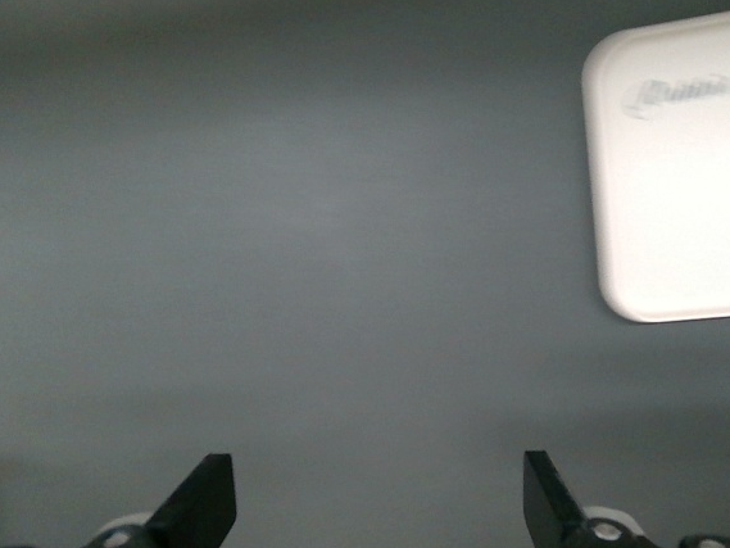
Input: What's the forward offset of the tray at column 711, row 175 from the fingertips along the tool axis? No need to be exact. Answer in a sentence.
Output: Depth-wise, along the approach, the tray at column 711, row 175 lies in front of the fingers by 9 inches.
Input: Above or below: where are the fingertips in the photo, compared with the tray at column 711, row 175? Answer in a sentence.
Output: In the photo, the fingertips are below the tray at column 711, row 175.
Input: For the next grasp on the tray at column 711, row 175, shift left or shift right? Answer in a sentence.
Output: To reach the tray at column 711, row 175, the hand has to go right.
